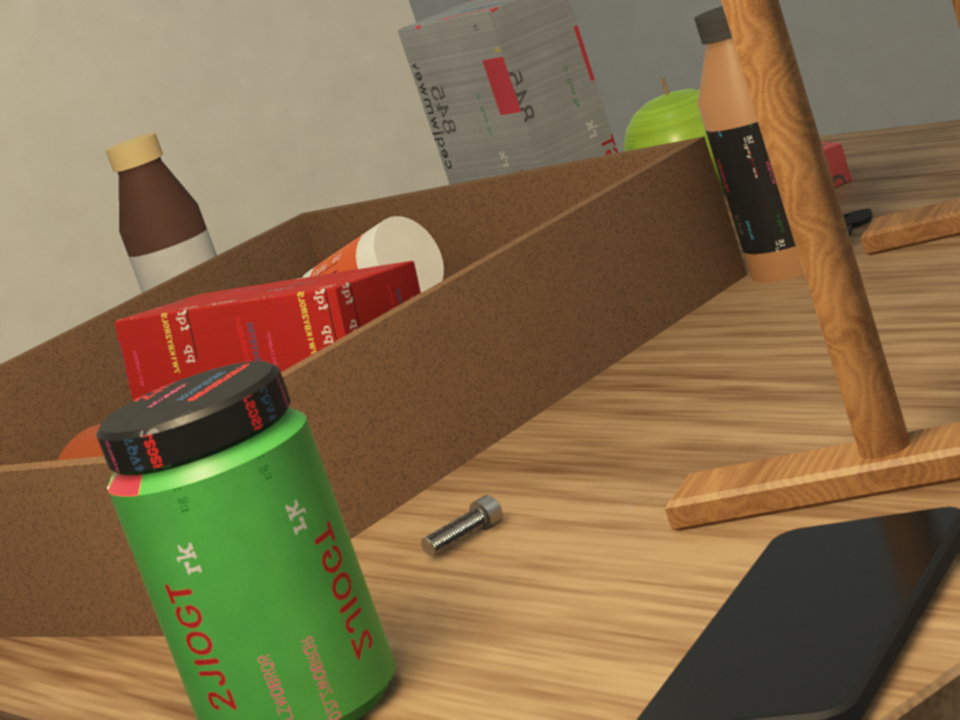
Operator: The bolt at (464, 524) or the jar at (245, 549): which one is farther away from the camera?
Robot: the bolt
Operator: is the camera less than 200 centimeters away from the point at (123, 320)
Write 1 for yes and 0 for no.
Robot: 1
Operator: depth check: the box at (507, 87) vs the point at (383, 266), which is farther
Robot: the box at (507, 87)
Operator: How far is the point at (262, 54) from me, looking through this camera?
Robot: ~169.6 centimeters
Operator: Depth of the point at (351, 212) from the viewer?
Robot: ~131.2 centimeters
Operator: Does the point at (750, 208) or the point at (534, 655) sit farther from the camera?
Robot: the point at (750, 208)
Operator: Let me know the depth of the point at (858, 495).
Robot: ~78.8 centimeters
